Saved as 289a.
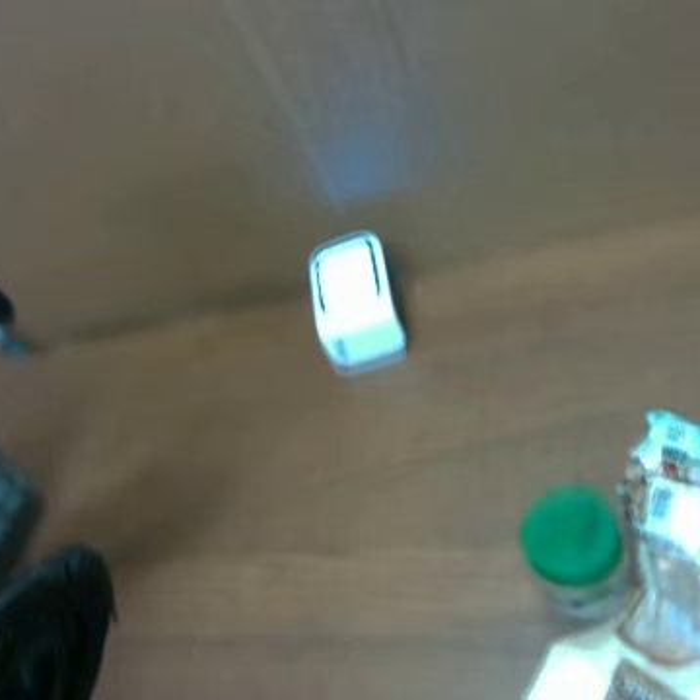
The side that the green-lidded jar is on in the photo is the right.
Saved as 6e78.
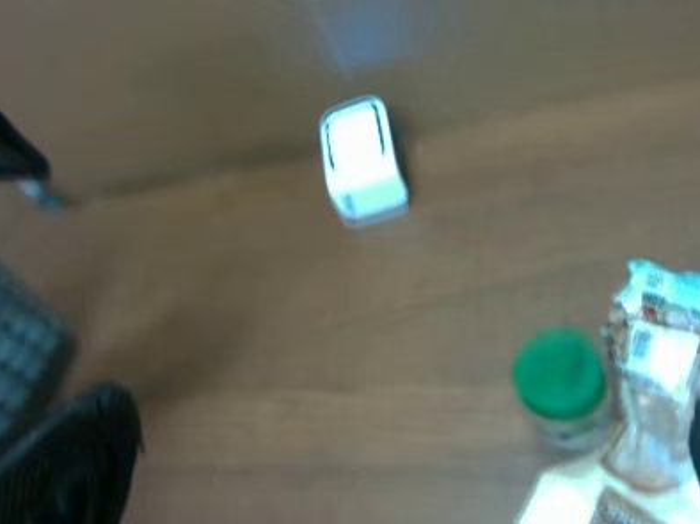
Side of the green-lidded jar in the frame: right.
